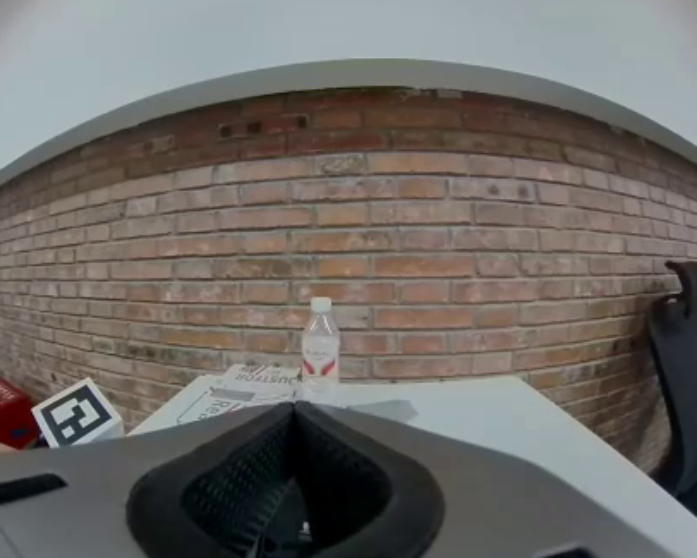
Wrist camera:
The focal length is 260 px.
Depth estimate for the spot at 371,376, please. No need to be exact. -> About 61 centimeters.
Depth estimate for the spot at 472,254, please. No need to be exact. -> About 60 centimeters.
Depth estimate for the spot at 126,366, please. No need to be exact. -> About 58 centimeters.
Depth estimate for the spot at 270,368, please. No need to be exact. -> About 58 centimeters.
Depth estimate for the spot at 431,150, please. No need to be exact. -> About 58 centimeters.
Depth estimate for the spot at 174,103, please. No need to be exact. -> About 46 centimeters.
